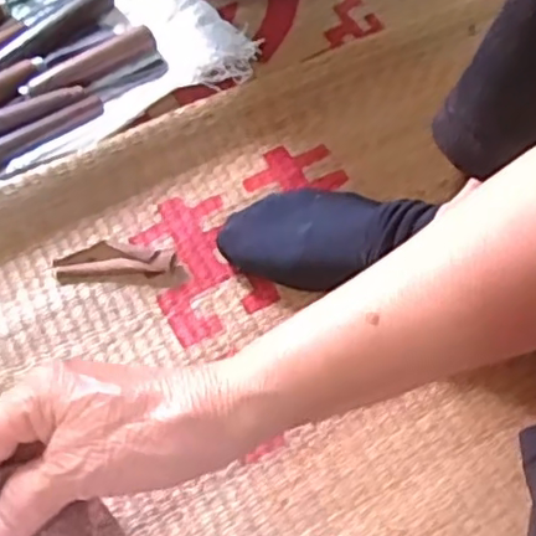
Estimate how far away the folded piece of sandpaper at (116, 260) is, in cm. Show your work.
Opposite edges: (54, 262), (179, 263)
Physical size ≈ 8.6 cm
Apparent size = √((179 − 54)² + (263 − 262)²) = 125 px
Focal length ≈ 760 px
Distance from the camera = focal length × physical size / apparent size = 760 × 8.6 / 125 = 52.3 cm
